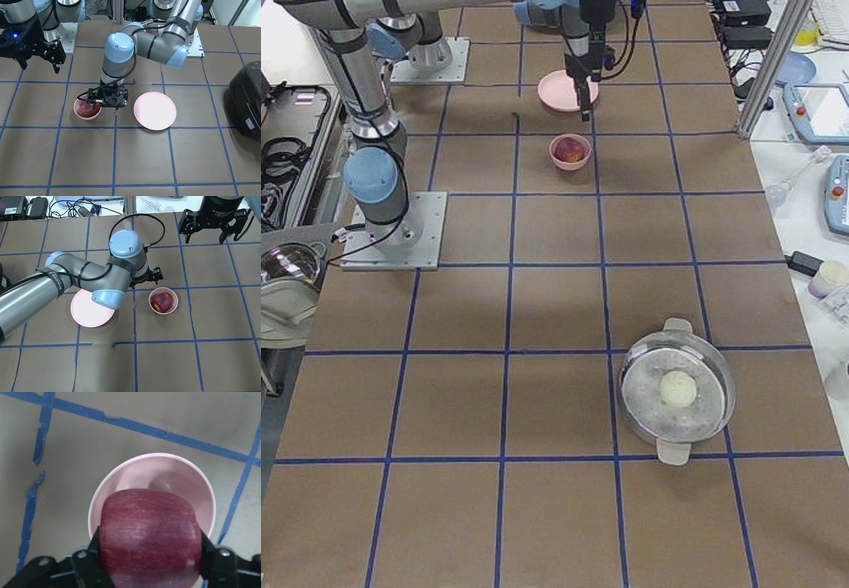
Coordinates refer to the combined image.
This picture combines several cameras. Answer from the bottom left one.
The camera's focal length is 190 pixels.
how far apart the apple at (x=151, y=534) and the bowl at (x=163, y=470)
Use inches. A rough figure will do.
Close to 4 inches.

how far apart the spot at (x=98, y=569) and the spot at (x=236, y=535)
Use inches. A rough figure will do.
Close to 10 inches.

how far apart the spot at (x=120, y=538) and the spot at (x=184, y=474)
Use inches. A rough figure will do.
Close to 5 inches.

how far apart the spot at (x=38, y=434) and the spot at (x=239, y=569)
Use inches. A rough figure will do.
Close to 9 inches.

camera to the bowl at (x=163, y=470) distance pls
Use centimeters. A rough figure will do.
It's 22 centimeters away.

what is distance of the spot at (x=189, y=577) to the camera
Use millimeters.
Around 122 millimeters.

